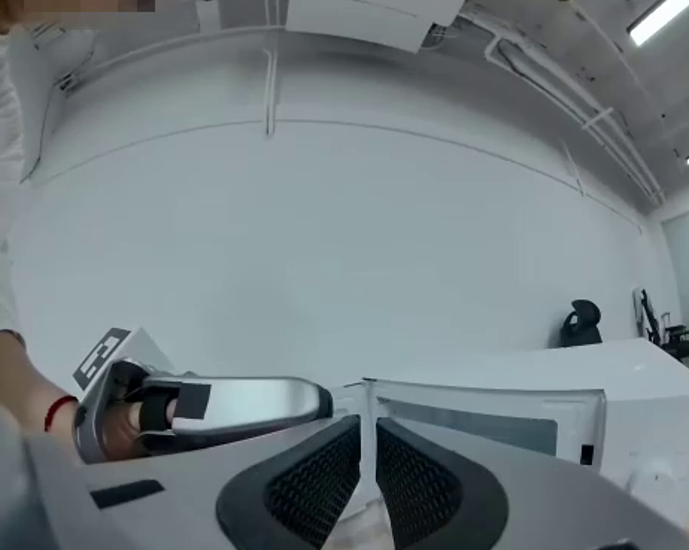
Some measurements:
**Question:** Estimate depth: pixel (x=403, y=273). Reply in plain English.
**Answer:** Roughly 928 mm from the viewpoint.

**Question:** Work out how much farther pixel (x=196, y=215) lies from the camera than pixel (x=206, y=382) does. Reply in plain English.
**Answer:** 759 mm more distance.

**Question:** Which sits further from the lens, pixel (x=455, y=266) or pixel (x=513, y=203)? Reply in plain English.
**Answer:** Pixel (x=513, y=203) is further.

